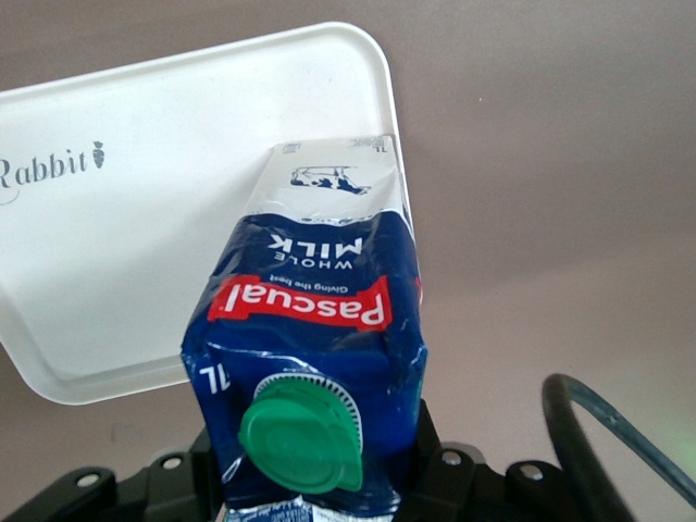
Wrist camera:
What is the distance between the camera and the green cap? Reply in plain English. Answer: The camera sees the green cap at a depth of 11.0cm.
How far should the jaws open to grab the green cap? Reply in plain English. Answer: In reality, the green cap is 3.2cm wide.
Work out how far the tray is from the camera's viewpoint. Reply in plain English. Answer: In this image, the depth of the tray is roughly 27.5cm.
